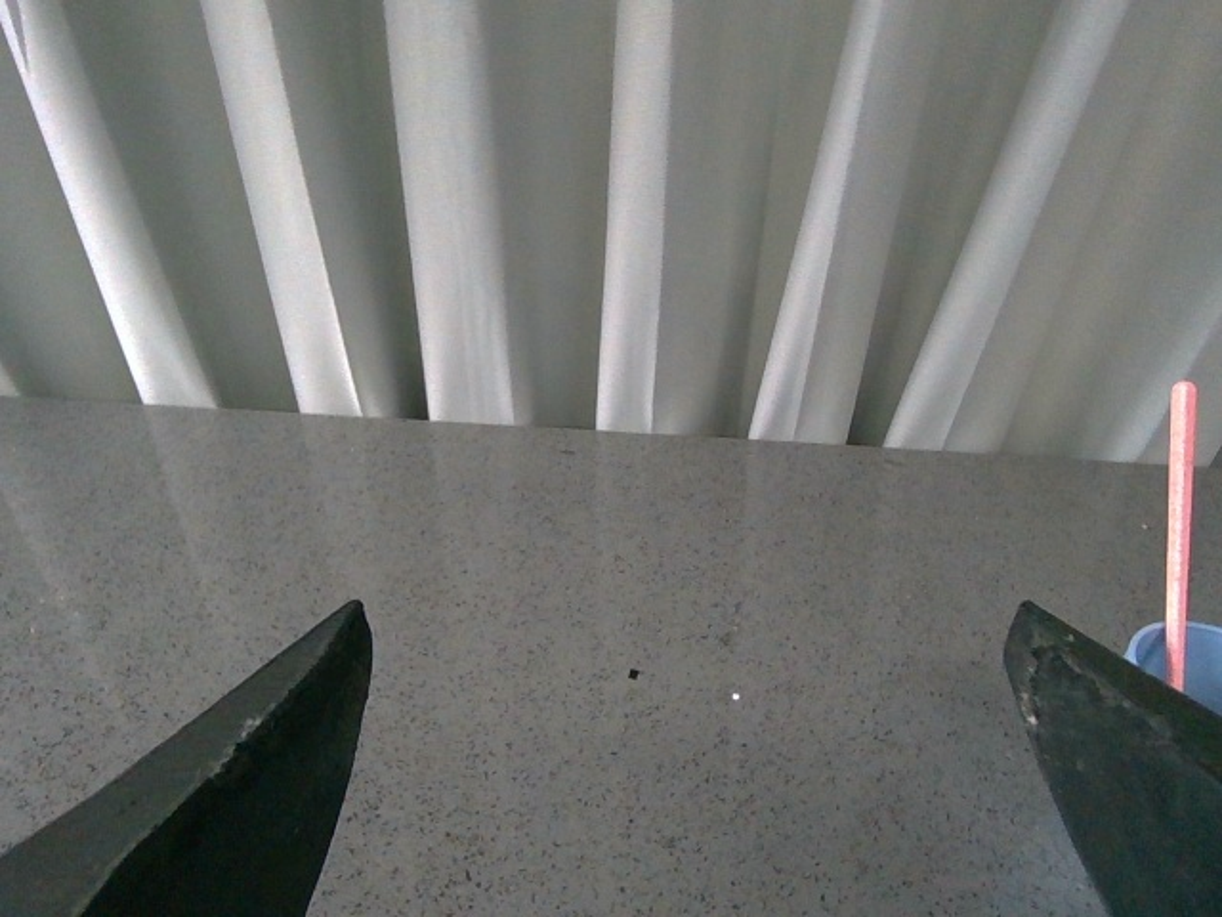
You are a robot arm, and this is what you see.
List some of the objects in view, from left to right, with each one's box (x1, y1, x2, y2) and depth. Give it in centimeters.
white curtain: [0, 0, 1222, 462]; 54.4 cm
blue cup: [1125, 621, 1222, 714]; 33.5 cm

